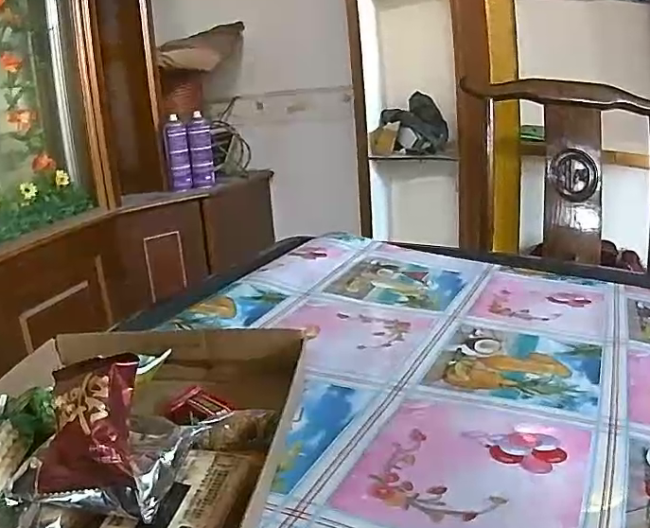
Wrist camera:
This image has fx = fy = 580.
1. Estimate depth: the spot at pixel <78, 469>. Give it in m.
0.22 metres.
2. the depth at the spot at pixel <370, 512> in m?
Maybe 0.27 metres.
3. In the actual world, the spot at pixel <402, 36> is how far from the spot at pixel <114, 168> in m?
~0.87 metres
